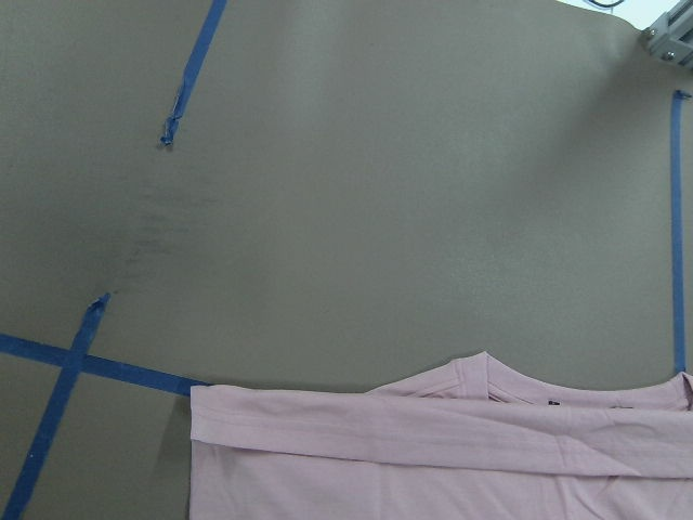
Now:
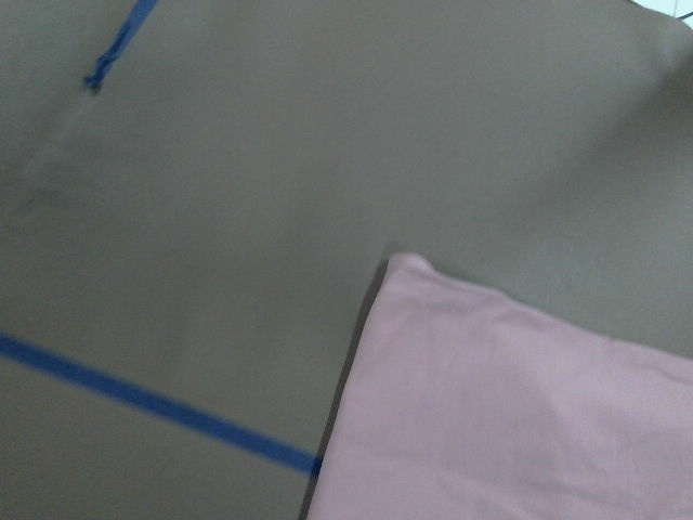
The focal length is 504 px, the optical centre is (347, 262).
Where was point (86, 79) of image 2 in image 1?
[161, 139]
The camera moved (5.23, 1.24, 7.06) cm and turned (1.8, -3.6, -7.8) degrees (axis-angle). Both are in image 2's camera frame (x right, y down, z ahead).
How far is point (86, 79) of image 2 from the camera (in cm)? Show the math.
Same point in image 1: (161, 139)
Lens distortion: small
Corrected for the turn = (161, 139) rotated by (-1.8, 3.6, 7.8) degrees = (214, 137)
Parallax in x = 214 - 86 = 128 px
Pixels from centre = 214 - 347 = -133 px
Depth = (focal length · move right - pixels from centre · move ahead) / parallax = (504 · 5.23 - (-133) · 7.06) / 128 = (2635.92 - (-938.98)) / 128 = 3574.9 / 128 = 27.9 cm
